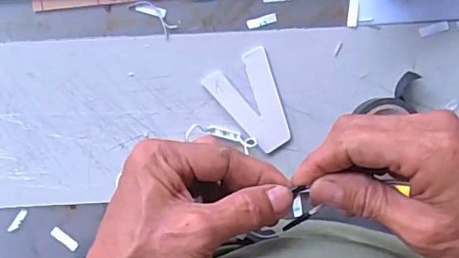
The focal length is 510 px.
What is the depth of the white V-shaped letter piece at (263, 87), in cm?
43.2
